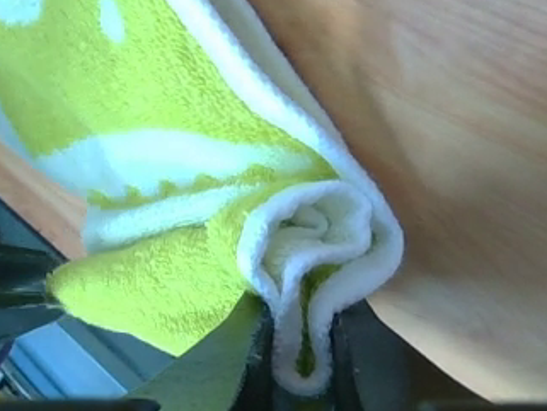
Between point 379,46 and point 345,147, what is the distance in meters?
0.021

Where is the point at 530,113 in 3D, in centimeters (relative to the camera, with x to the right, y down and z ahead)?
(3.6, -1.3, 8.9)

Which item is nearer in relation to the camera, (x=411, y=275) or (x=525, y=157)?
(x=525, y=157)

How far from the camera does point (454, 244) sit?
118 millimetres

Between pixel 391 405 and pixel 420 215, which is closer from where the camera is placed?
pixel 391 405

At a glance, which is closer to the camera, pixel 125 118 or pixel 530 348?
pixel 530 348

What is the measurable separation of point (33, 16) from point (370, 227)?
3.54 inches

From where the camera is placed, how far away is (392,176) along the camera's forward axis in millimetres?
119

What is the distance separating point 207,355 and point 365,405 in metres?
0.028

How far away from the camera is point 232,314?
0.114m

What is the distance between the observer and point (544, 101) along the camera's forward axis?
87mm

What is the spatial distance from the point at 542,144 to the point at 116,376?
1.218ft

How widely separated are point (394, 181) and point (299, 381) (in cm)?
3.9

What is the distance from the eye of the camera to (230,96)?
12.3 cm

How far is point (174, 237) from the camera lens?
6.29 inches

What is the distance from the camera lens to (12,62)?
0.170 m

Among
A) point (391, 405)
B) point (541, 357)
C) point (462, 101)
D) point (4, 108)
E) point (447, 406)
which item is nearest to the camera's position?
point (447, 406)

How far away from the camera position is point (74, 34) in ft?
0.471

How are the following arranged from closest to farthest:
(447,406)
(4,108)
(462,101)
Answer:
(447,406), (462,101), (4,108)

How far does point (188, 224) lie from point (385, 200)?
52 mm

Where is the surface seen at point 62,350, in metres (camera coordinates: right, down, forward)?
(-0.158, 0.109, 0.507)

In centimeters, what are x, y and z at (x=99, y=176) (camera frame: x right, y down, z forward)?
(-4.5, -0.8, 17.6)

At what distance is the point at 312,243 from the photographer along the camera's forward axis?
12.0 centimetres
